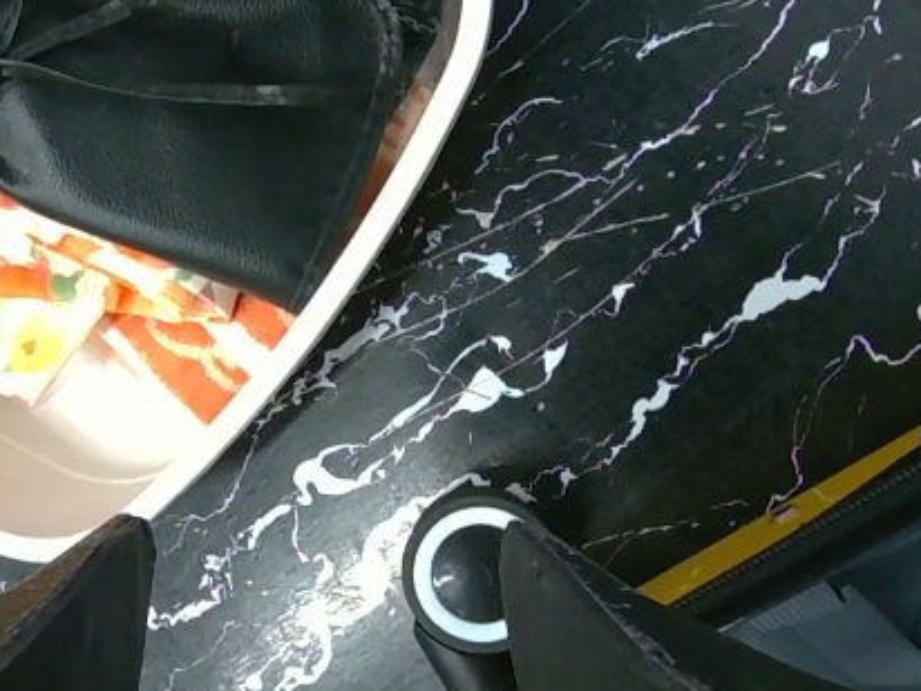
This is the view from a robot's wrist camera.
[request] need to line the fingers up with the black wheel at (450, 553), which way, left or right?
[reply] right
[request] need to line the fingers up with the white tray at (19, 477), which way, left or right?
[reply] left
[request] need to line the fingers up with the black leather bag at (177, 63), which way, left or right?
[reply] left
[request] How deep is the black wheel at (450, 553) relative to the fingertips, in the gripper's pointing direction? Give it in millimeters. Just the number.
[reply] 78
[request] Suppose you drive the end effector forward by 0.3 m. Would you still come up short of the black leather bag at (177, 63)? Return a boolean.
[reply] False
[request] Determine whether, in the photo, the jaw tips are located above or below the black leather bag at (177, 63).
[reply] Below
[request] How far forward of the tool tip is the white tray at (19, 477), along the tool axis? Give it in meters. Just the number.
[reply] 0.127
